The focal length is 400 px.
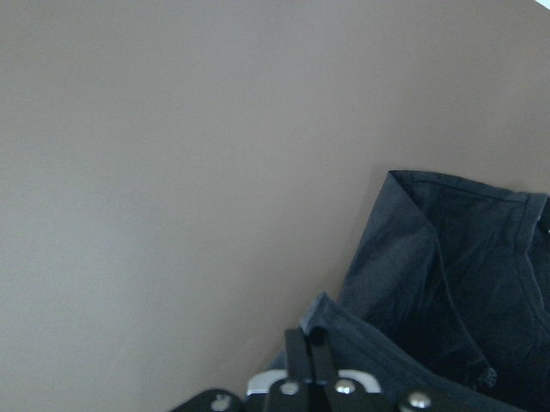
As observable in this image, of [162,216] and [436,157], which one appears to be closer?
[162,216]

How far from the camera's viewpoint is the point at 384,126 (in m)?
0.394

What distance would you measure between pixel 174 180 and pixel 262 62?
14.6 cm

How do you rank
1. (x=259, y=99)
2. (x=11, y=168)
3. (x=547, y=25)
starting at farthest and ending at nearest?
(x=547, y=25) > (x=259, y=99) > (x=11, y=168)

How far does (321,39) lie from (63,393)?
0.383 meters

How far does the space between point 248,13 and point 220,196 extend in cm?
19.1

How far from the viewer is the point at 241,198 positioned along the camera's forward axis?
349 mm

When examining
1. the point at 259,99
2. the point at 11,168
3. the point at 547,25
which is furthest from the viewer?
the point at 547,25

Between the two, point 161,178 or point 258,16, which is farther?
point 258,16

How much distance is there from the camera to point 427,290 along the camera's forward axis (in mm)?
364

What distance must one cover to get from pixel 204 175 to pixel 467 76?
0.981 ft

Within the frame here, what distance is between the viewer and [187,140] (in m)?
0.352

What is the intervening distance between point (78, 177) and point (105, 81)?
0.293ft

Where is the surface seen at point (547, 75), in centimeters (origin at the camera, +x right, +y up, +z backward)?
(30.3, 14.8, -44.2)

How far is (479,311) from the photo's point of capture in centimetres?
37.0

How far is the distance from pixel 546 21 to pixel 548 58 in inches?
1.88

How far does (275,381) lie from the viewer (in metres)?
0.119

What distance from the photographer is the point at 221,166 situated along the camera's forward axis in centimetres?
35.3

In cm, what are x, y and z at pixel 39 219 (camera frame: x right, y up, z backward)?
(-18.5, -0.9, -31.4)

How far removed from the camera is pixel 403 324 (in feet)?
1.147

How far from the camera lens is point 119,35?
1.181 ft

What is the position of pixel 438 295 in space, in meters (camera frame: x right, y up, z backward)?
(0.150, -0.080, -0.367)

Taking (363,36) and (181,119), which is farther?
(363,36)
